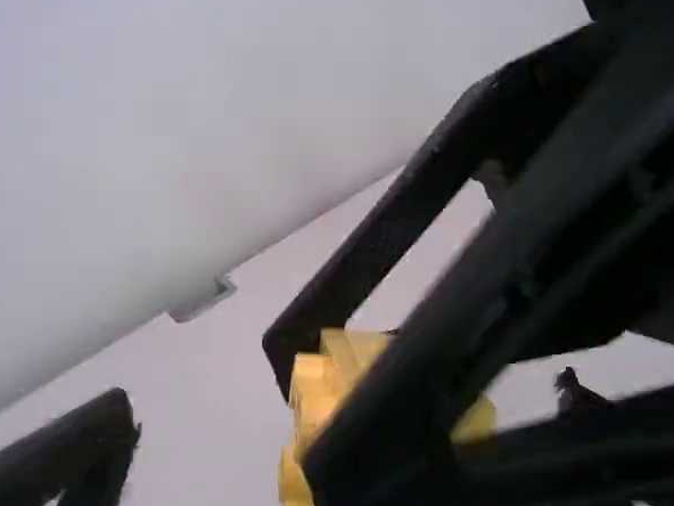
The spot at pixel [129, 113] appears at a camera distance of 363 millimetres.
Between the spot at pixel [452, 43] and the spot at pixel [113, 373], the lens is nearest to the spot at pixel [113, 373].
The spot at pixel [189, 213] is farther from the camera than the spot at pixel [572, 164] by 388 millimetres.
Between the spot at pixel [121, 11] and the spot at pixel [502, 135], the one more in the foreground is the spot at pixel [502, 135].
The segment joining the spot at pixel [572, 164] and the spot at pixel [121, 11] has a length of 380 millimetres.
